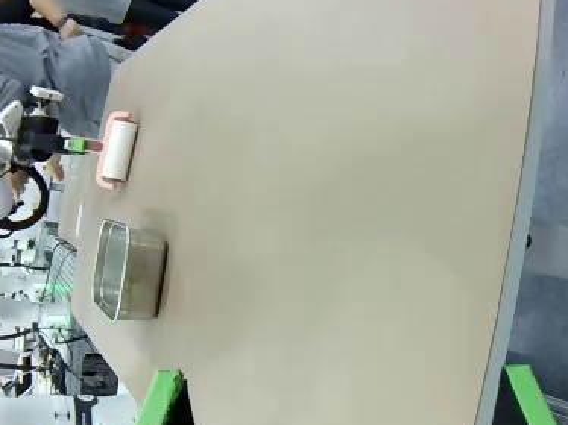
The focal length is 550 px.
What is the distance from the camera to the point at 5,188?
1.053 meters

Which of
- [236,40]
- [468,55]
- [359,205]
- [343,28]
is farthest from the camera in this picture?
[236,40]

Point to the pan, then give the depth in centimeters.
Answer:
(128, 266), 66.5 centimeters

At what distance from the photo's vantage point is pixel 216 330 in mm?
546

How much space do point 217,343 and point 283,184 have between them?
177 mm

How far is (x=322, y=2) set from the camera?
47.9cm

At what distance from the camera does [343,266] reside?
38.4 centimetres

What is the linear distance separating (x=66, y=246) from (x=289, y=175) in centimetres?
227.3

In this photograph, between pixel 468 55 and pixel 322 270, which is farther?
pixel 322 270

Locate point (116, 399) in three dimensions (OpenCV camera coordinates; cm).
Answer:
(-38.3, 40.9, 114.3)

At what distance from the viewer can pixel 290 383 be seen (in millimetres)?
417

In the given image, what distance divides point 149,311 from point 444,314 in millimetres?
483

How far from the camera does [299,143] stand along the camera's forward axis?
0.464 meters

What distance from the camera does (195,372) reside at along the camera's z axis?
1.881ft

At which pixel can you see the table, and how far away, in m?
[368, 138], 0.386 m

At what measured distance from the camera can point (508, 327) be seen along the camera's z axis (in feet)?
0.878

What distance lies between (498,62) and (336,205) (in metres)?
0.163

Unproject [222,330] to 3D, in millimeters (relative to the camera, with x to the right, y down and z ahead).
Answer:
(-62, 115, 533)

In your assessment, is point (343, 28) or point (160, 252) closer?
point (343, 28)
